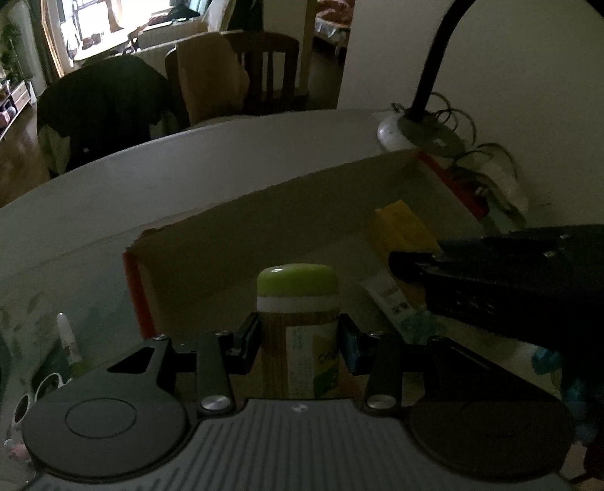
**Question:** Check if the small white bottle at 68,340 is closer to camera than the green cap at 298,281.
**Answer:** no

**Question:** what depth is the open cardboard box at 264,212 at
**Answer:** About 20.7 centimeters.

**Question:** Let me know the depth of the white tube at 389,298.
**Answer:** Around 23.4 centimeters.

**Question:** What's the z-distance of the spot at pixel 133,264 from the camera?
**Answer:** About 15.9 centimeters.

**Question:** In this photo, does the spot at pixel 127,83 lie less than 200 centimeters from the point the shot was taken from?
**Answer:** yes

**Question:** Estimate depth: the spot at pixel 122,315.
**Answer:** About 23.9 centimeters.

